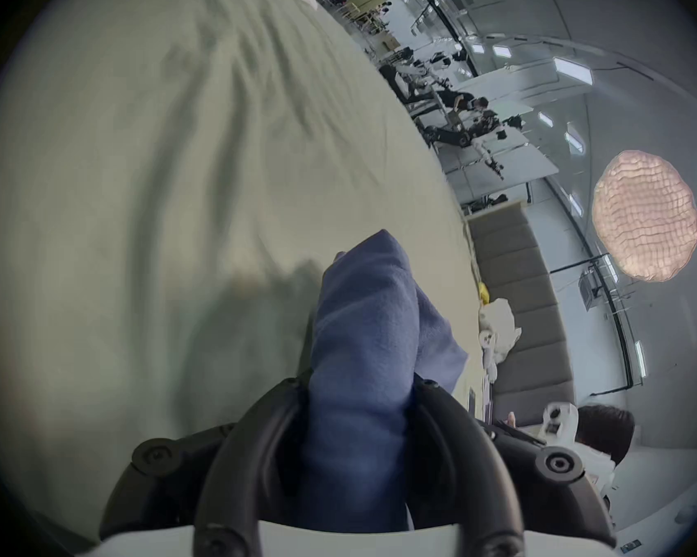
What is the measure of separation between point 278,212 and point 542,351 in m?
1.03

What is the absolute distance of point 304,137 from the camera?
0.612 feet

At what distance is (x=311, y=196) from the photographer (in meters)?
0.18

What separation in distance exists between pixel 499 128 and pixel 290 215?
2854 mm

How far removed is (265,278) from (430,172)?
0.74 m

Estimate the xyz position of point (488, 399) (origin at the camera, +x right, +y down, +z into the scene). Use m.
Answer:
(0.480, 0.429, 0.641)

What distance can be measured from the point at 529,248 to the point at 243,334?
4.058 feet

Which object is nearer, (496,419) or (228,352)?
(228,352)

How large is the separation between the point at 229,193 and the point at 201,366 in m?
0.09

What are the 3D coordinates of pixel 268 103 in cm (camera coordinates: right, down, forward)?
(-7.1, -14.9, 15.5)

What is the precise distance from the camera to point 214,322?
0.324 ft

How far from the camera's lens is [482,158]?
7.064ft

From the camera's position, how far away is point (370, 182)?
27.6cm

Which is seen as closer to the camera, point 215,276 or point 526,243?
point 215,276

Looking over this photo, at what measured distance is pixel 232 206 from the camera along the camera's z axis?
11.9 centimetres

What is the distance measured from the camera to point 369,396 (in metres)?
0.08

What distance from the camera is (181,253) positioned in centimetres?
9.1

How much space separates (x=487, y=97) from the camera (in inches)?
146.89

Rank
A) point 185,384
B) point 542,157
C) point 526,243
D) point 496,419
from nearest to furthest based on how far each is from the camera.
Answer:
point 185,384, point 496,419, point 526,243, point 542,157

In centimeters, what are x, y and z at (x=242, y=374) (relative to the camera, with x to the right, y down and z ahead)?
(-5.3, 4.8, 10.3)

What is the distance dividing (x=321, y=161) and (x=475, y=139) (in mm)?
2738

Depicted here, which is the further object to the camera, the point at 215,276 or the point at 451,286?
the point at 451,286

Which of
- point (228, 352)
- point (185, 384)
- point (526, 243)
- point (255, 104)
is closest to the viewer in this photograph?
point (185, 384)
